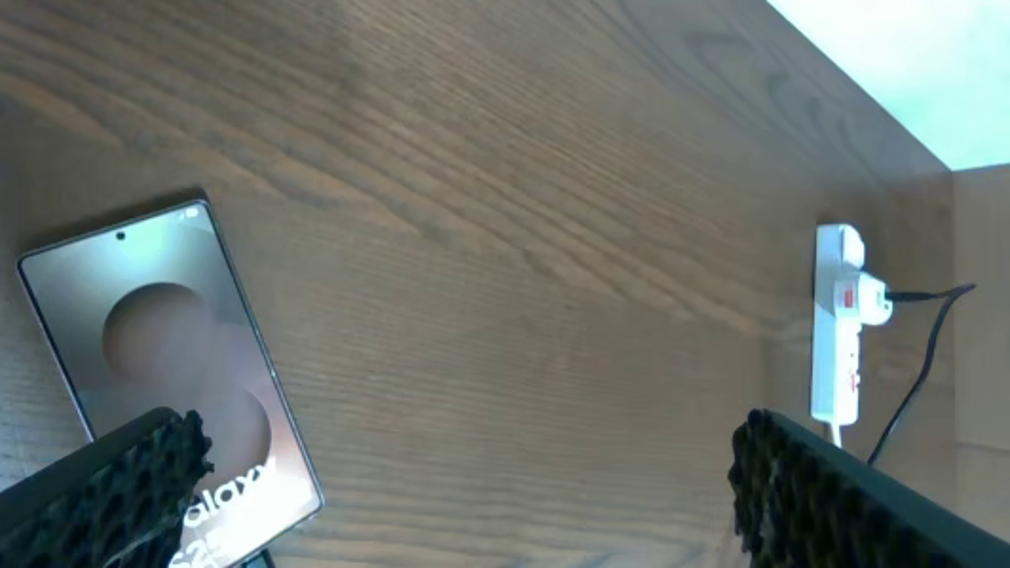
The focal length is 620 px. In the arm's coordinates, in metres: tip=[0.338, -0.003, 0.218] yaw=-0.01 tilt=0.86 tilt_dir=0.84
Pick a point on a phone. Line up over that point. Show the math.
Phone: at (133, 289)
Spot straight below the gripper: (158, 360)
Error right in the picture ≈ -0.012 m
Error up in the picture ≈ 0.030 m
Picture right, in the arm's axes = (cos(yaw), sin(yaw)) = (cos(-0.01), sin(-0.01)) = (1.000, -0.010)
Picture up, in the arm's axes = (-sin(yaw), cos(yaw)) = (0.010, 1.000)
Move = error right × picture right + error up × picture up = -0.012 × (1.000, -0.010) + 0.030 × (0.010, 1.000) = (-0.012, 0.030) m
Goal = tip + move = (0.338, -0.003) + (-0.012, 0.030) = (0.326, 0.027) m
Length of the move = √((-0.012)² + 0.030²) = 0.032 m
Lined up to begin with (within 0.02 m)? 0.032 ≥ 0.02, so no
